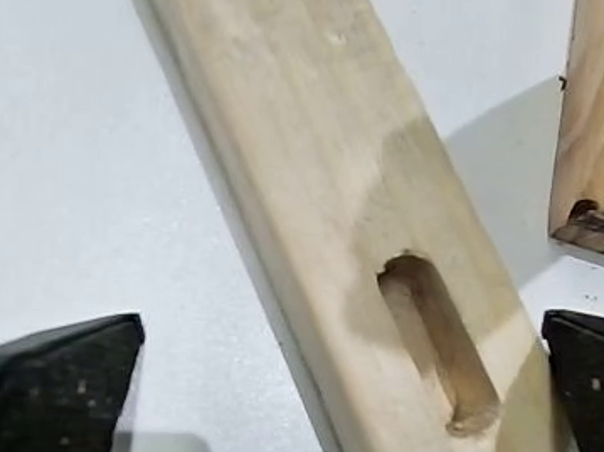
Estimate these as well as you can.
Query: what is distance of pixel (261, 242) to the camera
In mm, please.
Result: I'd estimate 94mm.
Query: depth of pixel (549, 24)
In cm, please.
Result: Looks like 14.4cm.
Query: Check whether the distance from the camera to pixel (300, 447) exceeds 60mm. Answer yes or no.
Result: Yes.
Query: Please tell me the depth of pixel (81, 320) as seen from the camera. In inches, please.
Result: The depth is 3.9in.
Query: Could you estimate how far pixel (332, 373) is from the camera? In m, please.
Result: Roughly 0.079m from the viewpoint.
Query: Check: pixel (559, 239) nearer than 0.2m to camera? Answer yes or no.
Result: Yes.
